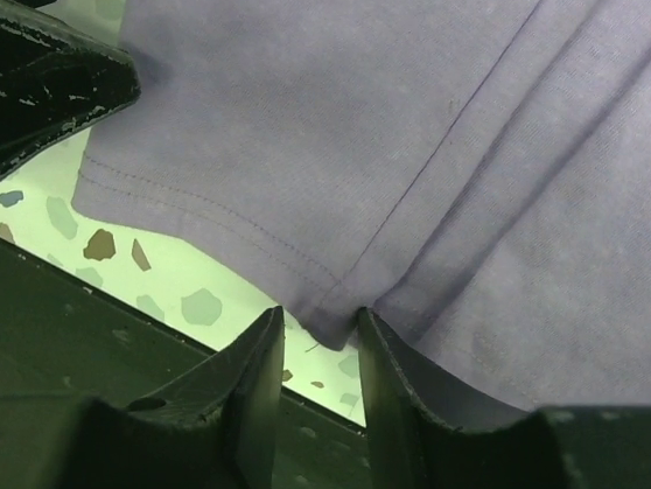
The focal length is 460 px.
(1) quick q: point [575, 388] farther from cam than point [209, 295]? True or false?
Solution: false
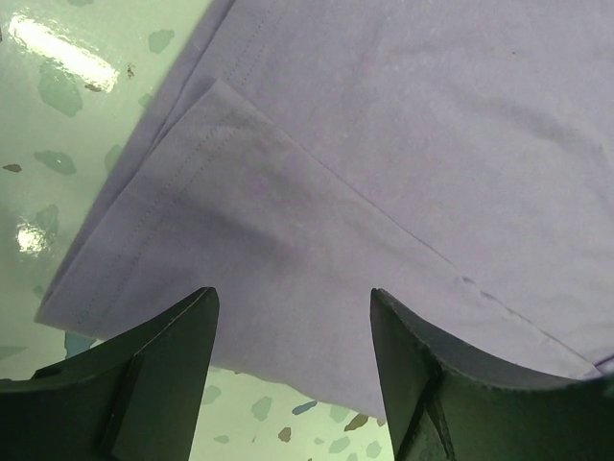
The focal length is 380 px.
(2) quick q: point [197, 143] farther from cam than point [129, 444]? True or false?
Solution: true
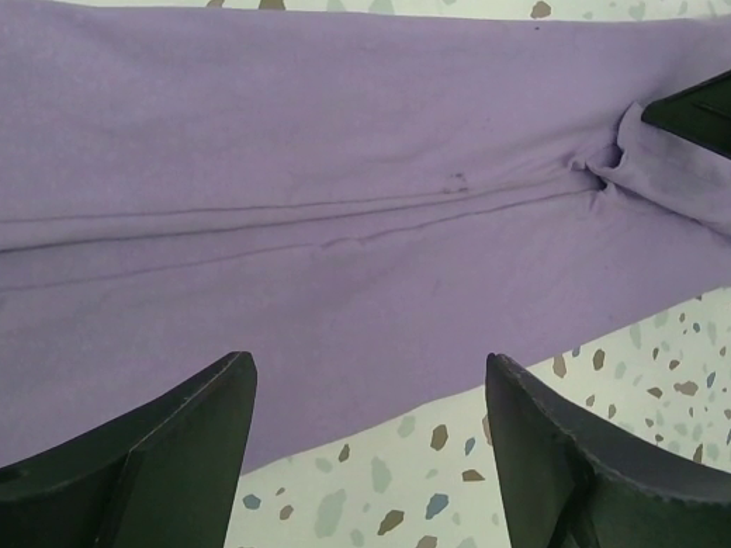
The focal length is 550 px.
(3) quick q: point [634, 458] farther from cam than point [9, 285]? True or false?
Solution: false
